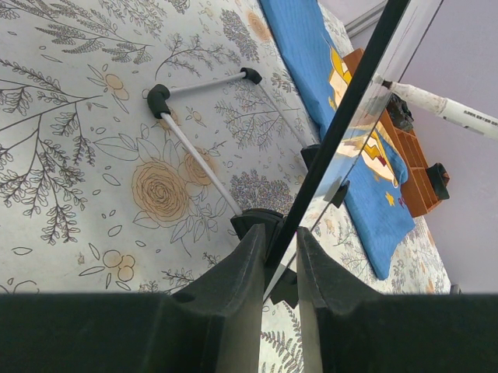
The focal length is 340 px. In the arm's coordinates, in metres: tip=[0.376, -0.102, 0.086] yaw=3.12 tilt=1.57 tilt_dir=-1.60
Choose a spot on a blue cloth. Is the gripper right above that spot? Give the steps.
Blue cloth: at (378, 210)
Spot straight below the gripper: (174, 278)
Gap right in the picture: about 0.291 m
Gap up in the picture: about 0.204 m
Picture right, in the arm's axes = (cos(yaw), sin(yaw)) = (cos(3.12), sin(3.12)) = (-1.000, 0.022)
Picture up, in the arm's axes = (-sin(yaw), cos(yaw)) = (-0.022, -1.000)
Move = gap right * picture right + gap up * picture up = 0.291 * (-1.000, 0.022) + 0.204 * (-0.022, -1.000) = (-0.295, -0.198) m
New position = tip + move = (0.376, -0.102) + (-0.295, -0.198) = (0.081, -0.300) m
Distance to move = sqrt((-0.295)^2 + (-0.198)^2) = 0.355 m
Lined up (within 0.02 m)? 0.355 >= 0.02, so no
